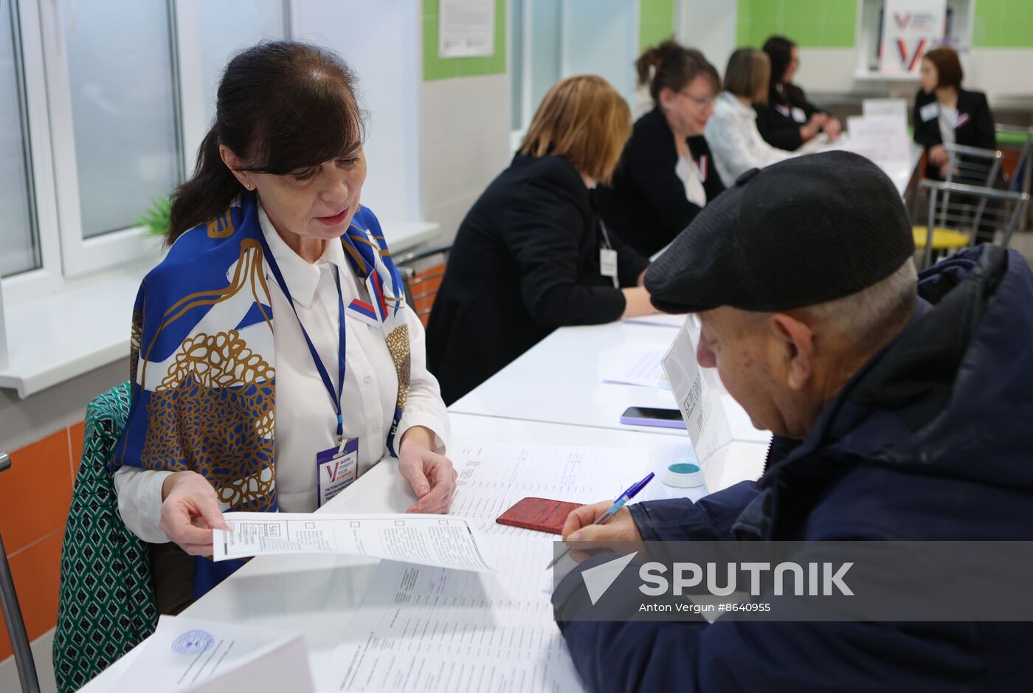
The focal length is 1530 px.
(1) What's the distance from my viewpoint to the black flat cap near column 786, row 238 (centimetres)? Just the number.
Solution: 141.8
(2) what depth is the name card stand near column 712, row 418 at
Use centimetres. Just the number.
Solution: 203.3
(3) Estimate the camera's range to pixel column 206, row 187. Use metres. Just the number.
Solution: 2.032
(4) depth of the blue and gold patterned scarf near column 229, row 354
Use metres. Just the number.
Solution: 1.931
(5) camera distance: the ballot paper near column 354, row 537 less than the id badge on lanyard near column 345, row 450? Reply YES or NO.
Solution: YES
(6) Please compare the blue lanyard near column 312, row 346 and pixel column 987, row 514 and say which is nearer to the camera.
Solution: pixel column 987, row 514
